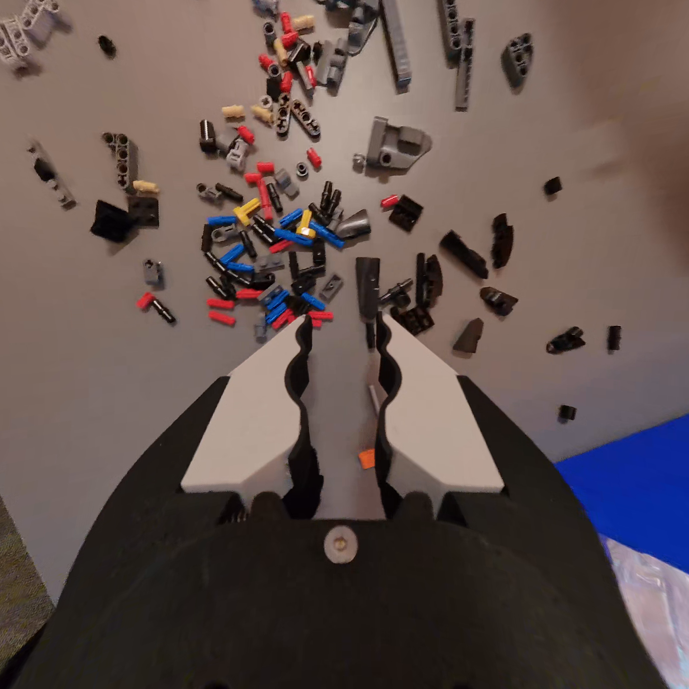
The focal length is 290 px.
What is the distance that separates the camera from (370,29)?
6.85 inches

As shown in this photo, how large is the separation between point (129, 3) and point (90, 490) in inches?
11.60

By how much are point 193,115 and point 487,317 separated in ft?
0.72

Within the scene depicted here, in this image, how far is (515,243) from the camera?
0.19 metres

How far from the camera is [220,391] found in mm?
86

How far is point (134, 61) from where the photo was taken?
0.562 feet

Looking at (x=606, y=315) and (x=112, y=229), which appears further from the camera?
(x=606, y=315)

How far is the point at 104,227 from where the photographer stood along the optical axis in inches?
6.47

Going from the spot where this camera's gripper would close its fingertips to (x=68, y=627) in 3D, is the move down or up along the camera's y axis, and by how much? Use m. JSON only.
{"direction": "down", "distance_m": 0.057}

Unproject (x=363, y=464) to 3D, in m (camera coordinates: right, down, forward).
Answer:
(0.012, 0.076, 0.184)

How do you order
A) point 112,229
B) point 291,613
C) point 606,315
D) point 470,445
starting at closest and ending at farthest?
point 291,613 → point 470,445 → point 112,229 → point 606,315

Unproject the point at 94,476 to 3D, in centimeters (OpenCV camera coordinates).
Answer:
(-15.8, 8.3, 18.3)

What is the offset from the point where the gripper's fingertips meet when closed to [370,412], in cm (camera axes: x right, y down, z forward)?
(1.7, 5.9, 3.7)

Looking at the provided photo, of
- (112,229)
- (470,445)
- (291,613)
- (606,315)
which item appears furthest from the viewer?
(606,315)

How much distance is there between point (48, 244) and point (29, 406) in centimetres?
10.0

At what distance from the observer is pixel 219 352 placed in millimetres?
183

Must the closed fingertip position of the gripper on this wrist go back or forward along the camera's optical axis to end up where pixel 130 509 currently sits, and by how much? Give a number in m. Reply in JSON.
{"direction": "back", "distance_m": 0.095}

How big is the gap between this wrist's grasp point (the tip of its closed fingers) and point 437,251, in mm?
82

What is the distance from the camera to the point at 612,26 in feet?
0.60

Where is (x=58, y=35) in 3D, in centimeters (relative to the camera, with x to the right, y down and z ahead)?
(-16.7, -18.0, 16.8)

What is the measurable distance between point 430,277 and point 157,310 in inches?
6.57

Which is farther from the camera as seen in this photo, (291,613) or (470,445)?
(470,445)

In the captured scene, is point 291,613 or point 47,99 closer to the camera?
point 291,613

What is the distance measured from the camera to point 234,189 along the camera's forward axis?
0.18 metres

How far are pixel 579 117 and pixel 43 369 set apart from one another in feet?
1.22

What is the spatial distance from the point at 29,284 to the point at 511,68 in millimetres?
321

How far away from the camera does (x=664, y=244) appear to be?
19.1cm
